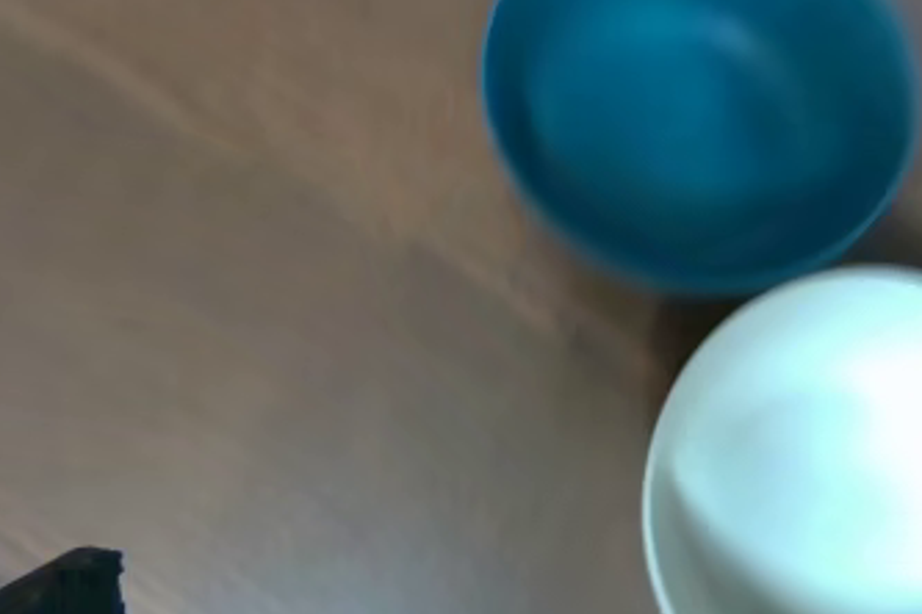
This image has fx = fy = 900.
**Quick one: in the image, is the blue bowl at (701, 89) right of the white bowl at (884, 438) or left of it?**
left

**If the white bowl at (884, 438) is your reference, is the blue bowl at (701, 89) up or down in this image?**
up

